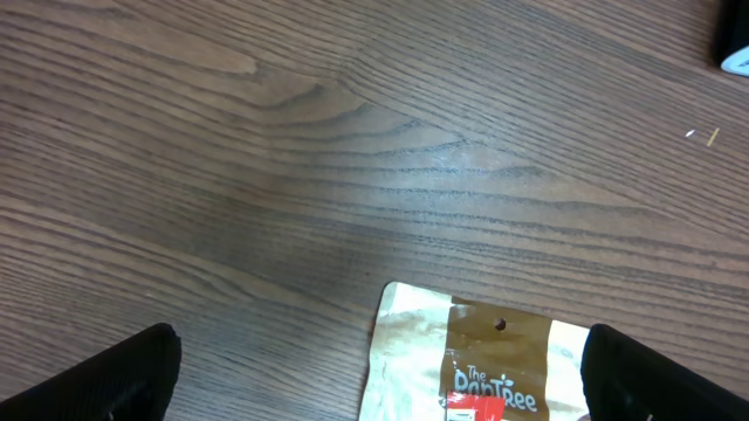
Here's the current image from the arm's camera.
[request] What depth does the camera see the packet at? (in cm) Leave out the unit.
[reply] 24.6
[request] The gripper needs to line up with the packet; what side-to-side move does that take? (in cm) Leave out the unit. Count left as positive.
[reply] -5.9
